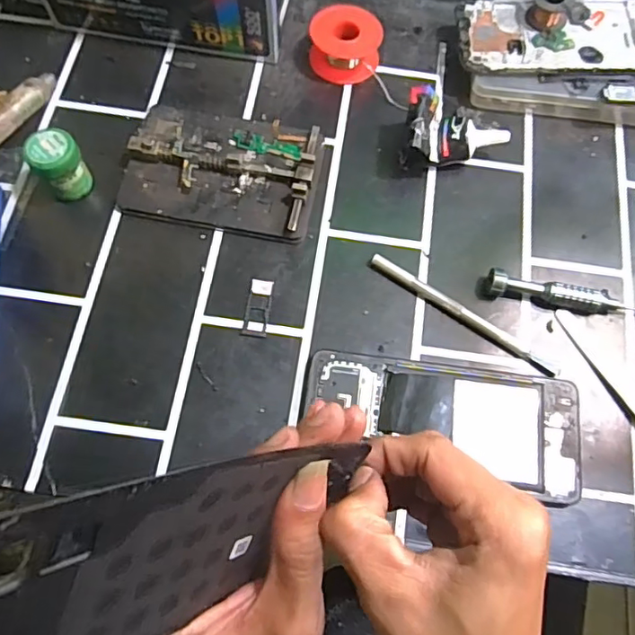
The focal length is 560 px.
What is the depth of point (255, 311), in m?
0.36
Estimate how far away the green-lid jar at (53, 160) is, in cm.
36.7
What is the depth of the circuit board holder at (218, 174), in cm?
38.7
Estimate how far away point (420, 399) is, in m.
0.33
